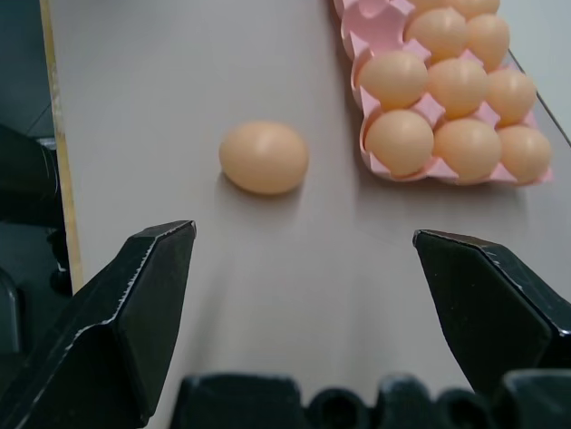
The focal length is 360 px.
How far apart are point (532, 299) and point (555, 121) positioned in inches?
12.31

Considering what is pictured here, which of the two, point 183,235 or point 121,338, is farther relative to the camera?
point 183,235

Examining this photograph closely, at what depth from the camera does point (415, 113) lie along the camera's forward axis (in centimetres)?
21.0

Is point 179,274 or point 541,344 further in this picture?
point 179,274

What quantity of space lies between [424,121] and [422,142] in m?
0.02

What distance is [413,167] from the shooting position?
8.03 inches

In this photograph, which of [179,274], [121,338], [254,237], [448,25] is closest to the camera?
[121,338]

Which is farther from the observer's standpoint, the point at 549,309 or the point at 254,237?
the point at 254,237

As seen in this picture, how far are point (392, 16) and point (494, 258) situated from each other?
244 mm

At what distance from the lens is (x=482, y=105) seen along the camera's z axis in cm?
23.8

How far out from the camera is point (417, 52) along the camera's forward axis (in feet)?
0.80

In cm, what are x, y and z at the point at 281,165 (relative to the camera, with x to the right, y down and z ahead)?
(-0.2, -2.4, 17.9)

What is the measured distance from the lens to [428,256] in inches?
3.76

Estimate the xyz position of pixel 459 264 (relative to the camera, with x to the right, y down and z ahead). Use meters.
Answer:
(0.039, 0.011, 0.081)

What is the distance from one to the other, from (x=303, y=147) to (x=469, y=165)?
102mm

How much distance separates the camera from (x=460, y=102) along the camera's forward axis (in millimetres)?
227

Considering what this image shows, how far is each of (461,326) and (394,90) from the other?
171 mm

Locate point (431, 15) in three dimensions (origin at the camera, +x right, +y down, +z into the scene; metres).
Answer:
(0.102, -0.138, 0.248)

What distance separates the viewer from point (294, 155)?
182 millimetres

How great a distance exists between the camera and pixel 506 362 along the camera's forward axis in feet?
0.22

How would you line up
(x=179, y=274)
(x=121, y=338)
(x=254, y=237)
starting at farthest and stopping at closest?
(x=254, y=237), (x=179, y=274), (x=121, y=338)

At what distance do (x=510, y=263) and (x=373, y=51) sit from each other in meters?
0.23

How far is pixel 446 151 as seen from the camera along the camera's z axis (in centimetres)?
21.4
